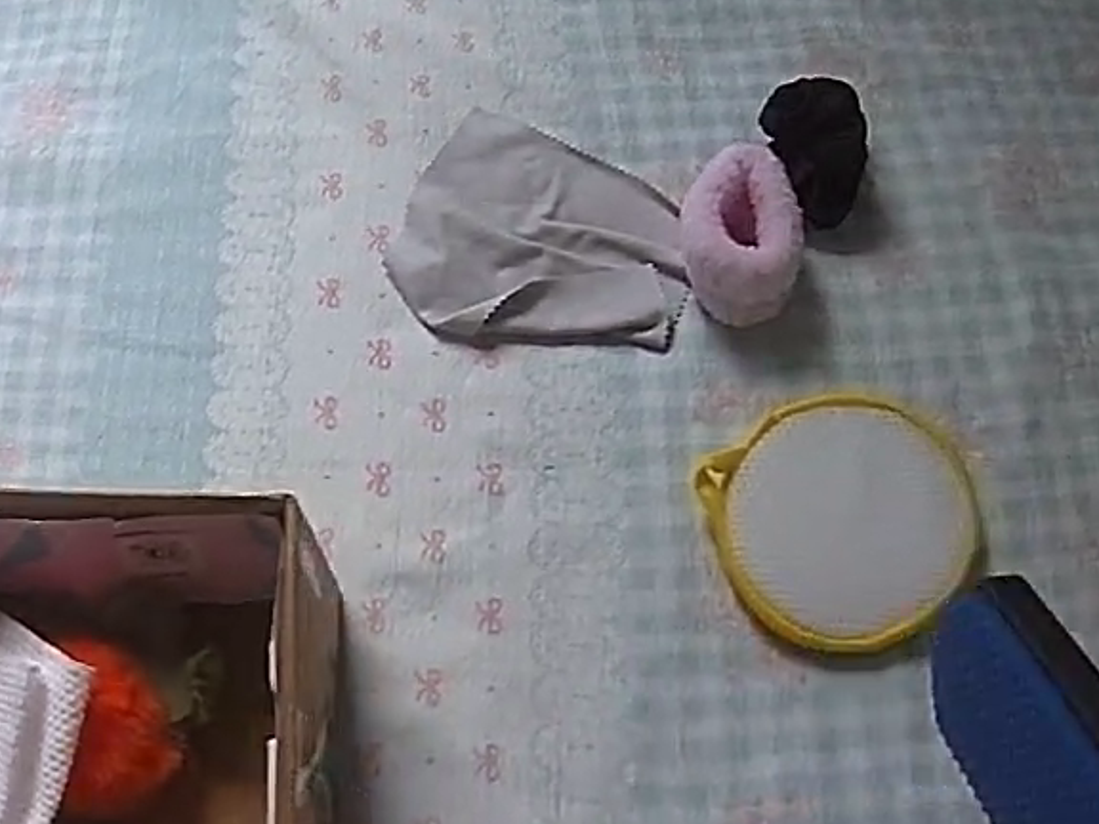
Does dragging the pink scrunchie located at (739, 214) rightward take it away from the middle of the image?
Yes

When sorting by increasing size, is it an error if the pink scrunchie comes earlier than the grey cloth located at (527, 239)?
No

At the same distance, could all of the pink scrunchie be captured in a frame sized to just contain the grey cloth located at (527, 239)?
Yes

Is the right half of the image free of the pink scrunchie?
No

